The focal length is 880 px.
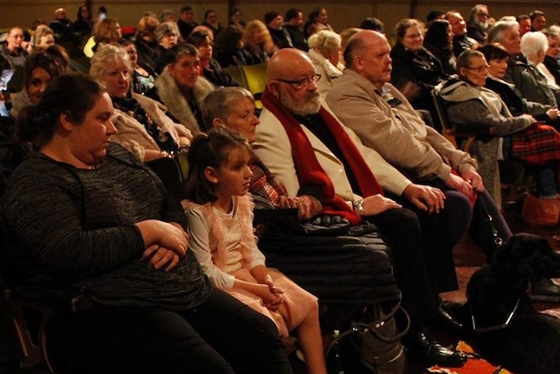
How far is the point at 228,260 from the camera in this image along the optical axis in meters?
2.70

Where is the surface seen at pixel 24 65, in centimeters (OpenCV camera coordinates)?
(-106, -51, 371)

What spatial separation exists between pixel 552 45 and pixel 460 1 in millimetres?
5781

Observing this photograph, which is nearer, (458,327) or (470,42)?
(458,327)

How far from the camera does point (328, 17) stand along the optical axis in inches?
534

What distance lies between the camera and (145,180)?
2.49 metres

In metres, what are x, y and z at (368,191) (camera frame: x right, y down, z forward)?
(0.35, 0.02, 3.44)

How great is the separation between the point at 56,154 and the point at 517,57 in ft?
14.7

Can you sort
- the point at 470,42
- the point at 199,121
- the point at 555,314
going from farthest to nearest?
the point at 470,42 > the point at 199,121 > the point at 555,314

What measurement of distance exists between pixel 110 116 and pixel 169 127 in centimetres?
186

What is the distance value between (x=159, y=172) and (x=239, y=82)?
3.30m

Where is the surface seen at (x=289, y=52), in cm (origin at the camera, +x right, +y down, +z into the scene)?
(4, -51, 332)

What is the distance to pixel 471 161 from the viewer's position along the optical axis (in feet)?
14.0

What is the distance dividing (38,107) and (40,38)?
6608 mm

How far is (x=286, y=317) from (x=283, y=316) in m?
0.01

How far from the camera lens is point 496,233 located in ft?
13.2

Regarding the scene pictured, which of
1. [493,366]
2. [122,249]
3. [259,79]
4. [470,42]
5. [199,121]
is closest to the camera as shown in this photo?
[122,249]

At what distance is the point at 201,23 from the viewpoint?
14079 mm

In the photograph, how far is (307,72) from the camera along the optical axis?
129 inches

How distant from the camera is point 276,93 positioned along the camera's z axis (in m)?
3.36

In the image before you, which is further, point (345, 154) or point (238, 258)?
point (345, 154)

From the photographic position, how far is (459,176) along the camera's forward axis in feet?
13.6
